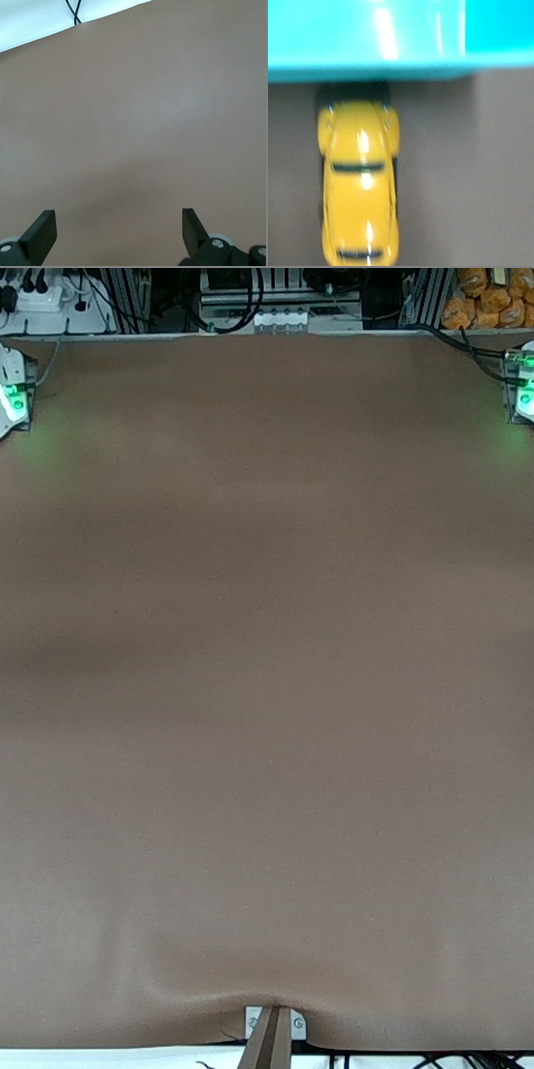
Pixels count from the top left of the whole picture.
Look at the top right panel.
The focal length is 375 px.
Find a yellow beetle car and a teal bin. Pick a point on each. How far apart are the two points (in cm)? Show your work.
Yellow beetle car: at (360, 190), depth ≈ 21.2 cm
Teal bin: at (286, 66), depth ≈ 14.1 cm
Difference across the image ≈ 5.6 cm
Depth difference = 21.2 - 14.1 = 7.1 cm
Total distance = sqrt(difference across the image^2 + depth difference^2) = sqrt(5.6^2 + 7.1^2) = 9.0 cm
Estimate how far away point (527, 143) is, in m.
0.238
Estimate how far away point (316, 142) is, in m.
0.241
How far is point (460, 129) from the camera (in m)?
0.237
